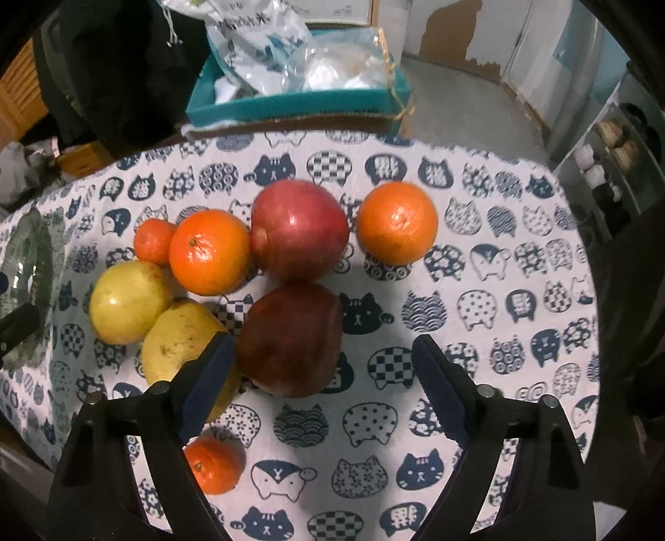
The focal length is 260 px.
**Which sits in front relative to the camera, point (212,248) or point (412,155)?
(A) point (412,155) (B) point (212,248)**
(B)

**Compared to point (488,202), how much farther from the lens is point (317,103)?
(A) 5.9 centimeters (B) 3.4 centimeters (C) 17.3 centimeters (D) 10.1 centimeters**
(D)

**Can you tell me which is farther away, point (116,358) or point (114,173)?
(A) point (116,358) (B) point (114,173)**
(B)

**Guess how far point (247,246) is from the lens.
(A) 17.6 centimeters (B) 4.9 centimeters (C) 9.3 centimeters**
(A)

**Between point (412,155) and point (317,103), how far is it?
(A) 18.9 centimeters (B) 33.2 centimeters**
(A)

